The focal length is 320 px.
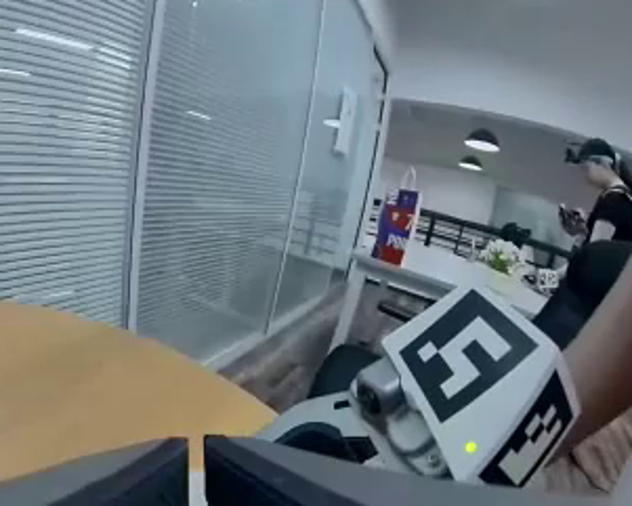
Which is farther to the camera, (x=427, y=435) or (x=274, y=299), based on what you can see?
(x=274, y=299)

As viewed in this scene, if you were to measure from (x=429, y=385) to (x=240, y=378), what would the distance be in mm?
1531

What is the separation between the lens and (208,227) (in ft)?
3.80

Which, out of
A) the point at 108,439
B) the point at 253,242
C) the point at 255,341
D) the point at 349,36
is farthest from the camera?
the point at 349,36

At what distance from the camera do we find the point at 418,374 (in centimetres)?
16.0

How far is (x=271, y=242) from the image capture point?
170.5 cm

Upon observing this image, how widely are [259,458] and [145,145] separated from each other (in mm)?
902

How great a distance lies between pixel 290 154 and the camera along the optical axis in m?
1.65

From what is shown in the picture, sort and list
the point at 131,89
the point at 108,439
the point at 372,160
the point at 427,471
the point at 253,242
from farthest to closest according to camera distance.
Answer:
the point at 372,160, the point at 253,242, the point at 131,89, the point at 108,439, the point at 427,471

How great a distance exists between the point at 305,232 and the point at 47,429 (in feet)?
6.49

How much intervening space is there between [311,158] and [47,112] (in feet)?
5.00

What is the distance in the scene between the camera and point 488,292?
0.17 metres

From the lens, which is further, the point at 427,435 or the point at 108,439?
the point at 108,439

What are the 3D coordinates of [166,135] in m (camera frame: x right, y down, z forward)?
(-0.423, -0.367, 0.851)

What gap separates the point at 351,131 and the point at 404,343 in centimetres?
251.5

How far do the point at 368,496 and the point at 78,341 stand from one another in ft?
1.32

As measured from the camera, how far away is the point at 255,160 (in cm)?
134.5

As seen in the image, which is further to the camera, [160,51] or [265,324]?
[265,324]

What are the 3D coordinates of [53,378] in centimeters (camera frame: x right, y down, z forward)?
(-26.5, 13.6, 23.8)

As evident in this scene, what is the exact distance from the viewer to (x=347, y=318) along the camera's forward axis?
4.486 ft

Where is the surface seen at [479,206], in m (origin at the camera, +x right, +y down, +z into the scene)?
(2.341, -0.649, 4.661)

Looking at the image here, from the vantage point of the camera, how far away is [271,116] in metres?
1.39

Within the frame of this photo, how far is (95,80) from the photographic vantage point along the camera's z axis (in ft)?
1.96
